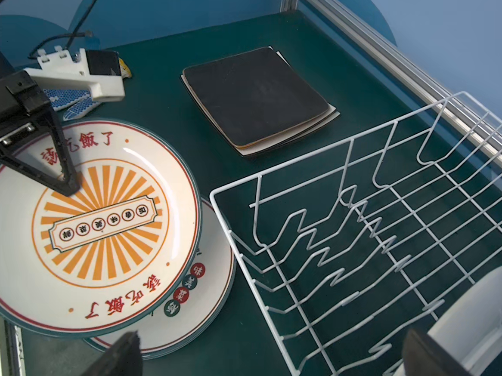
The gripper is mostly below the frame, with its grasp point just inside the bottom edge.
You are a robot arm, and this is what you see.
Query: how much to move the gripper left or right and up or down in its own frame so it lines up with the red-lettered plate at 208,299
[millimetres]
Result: The gripper should go 66 millimetres to the left and 185 millimetres down.
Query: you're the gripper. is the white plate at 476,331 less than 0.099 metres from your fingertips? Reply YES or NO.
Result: NO
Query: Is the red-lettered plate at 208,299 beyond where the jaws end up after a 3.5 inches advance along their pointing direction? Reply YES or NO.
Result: YES
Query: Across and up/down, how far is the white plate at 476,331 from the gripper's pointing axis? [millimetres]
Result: To center the white plate at 476,331 on the tool axis, the gripper moves 153 millimetres to the right and 98 millimetres down.
